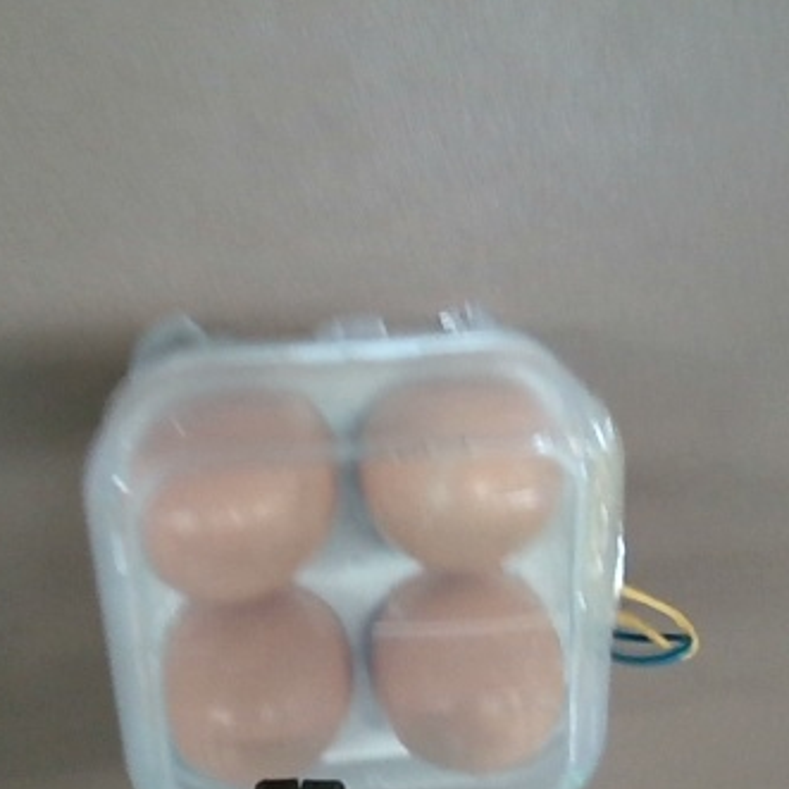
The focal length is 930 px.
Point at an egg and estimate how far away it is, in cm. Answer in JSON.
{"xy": [470, 682], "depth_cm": 18.9}
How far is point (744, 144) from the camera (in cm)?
21.4
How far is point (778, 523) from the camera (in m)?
0.24
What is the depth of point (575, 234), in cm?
21.7
